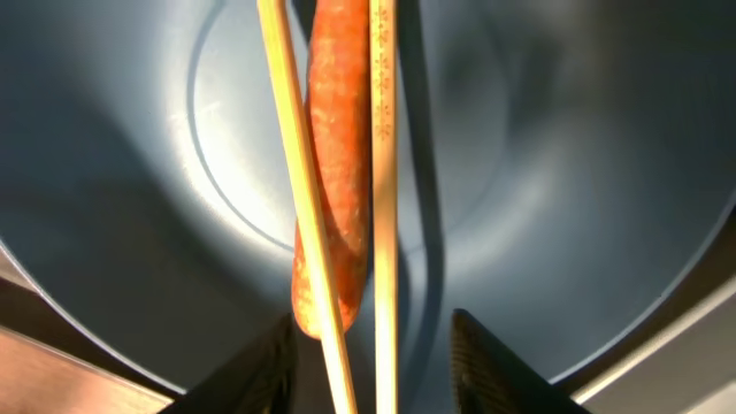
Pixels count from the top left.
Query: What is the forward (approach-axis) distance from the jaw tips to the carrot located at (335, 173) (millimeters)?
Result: 39 mm ahead.
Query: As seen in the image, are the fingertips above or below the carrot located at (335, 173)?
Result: The fingertips appear below the carrot located at (335, 173) in the image.
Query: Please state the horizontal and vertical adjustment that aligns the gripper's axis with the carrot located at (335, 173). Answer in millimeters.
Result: Move 9 mm left and 32 mm up.
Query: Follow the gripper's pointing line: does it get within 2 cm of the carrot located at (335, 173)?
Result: No.
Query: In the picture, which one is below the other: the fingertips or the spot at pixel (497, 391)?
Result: The spot at pixel (497, 391) appears below the fingertips in the picture.
